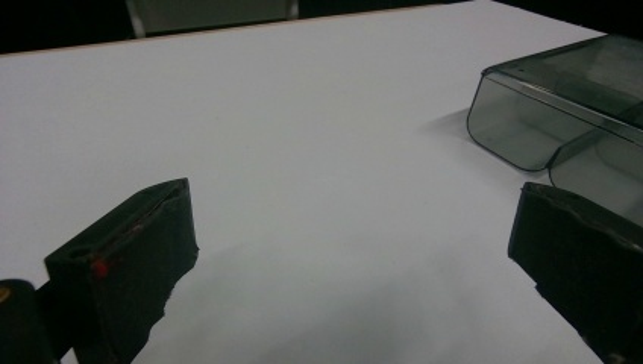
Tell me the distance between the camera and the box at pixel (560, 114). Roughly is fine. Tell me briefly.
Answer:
18 cm or so.
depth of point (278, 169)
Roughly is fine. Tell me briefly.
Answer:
It's about 20 cm away.
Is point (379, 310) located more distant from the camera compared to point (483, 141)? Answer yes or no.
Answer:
no
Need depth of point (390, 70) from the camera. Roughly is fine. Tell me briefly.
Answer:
Point (390, 70) sits about 32 cm away.
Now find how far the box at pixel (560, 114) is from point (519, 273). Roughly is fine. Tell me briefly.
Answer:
roughly 9 cm
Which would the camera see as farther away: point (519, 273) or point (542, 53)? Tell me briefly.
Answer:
I'd go with point (542, 53).
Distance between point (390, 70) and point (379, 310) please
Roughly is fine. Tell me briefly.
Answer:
The distance is about 25 cm.
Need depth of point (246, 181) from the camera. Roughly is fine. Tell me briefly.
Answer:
19 cm or so.
